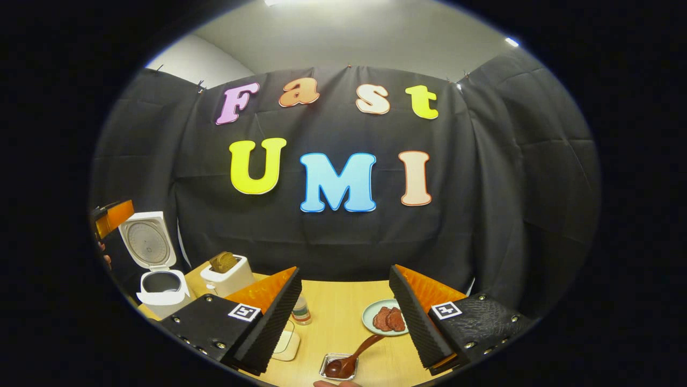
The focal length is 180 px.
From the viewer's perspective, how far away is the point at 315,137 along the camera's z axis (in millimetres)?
792

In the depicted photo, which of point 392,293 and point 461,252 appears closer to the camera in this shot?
point 392,293

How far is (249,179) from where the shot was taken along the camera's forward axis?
0.762 meters

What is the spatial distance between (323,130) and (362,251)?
2.267 ft

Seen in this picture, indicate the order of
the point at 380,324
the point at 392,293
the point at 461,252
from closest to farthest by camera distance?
the point at 380,324
the point at 392,293
the point at 461,252

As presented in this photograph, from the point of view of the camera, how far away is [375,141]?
80.1 centimetres

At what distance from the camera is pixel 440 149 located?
79.7cm

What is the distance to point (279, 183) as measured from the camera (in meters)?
0.786

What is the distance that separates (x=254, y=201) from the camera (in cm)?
78.0

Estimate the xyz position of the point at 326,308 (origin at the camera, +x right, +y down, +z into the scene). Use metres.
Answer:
(-0.066, 0.452, 0.494)

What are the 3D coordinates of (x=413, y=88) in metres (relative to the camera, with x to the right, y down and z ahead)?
(0.425, -0.767, 0.819)

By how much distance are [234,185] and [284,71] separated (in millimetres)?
869

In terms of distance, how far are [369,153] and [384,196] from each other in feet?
0.794

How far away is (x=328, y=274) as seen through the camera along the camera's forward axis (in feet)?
2.580

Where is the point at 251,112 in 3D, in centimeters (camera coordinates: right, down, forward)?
(-53.3, -54.6, 76.9)

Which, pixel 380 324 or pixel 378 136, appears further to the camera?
pixel 378 136

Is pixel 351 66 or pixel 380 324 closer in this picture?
pixel 380 324

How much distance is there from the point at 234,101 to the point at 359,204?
1.000 metres

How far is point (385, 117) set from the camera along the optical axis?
31.72 inches

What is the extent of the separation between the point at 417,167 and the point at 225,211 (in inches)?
40.57

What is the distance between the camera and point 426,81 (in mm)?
827

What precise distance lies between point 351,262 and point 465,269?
2.142 feet

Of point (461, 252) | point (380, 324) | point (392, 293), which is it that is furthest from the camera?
point (461, 252)
